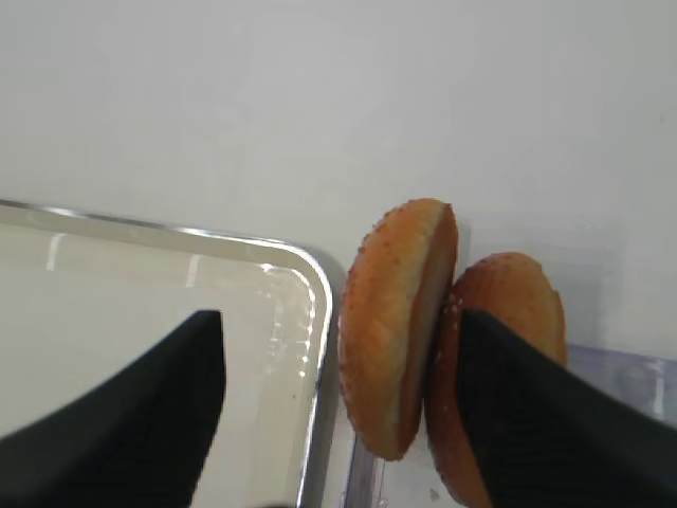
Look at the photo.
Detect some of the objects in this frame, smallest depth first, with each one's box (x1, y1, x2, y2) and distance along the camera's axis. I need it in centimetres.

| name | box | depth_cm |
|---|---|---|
| orange bread roll | [338, 199, 458, 460] | 15.0 |
| orange bread roll | [425, 253, 566, 508] | 17.1 |
| clear plastic container | [343, 346, 677, 508] | 24.0 |
| beige metal tray | [0, 201, 332, 507] | 27.1 |

